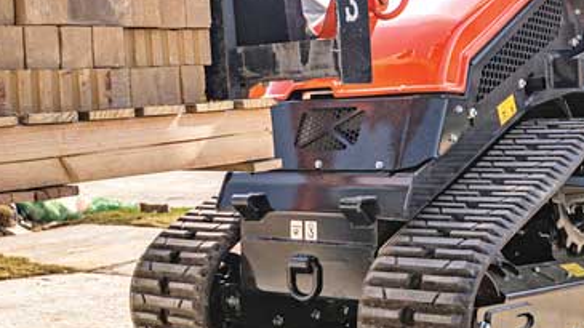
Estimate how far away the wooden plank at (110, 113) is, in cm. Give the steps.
Endpoints: (79, 116), (135, 112)
Real span ~ 18.7 cm
Span in pixels = sqrt((135 - 79)**2 + (116 - 112)**2) = 56 px
Focal length ~ 1220 px
Depth = focal length * real span / span in pixels = 1220 * 18.7 / 56 = 407.4 cm
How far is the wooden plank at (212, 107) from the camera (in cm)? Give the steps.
Endpoints: (185, 109), (233, 105)
Real span ~ 16.9 cm
Span in pixels = sqrt((233 - 185)**2 + (109 - 105)**2) = 48 px
Depth = focal length * real span / span in pixels = 1220 * 16.9 / 48 = 429.5 cm
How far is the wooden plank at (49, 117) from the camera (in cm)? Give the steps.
Endpoints: (20, 119), (78, 117)
Real span ~ 18.6 cm
Span in pixels = sqrt((78 - 20)**2 + (119 - 117)**2) = 58 px
Depth = focal length * real span / span in pixels = 1220 * 18.6 / 58 = 391.2 cm
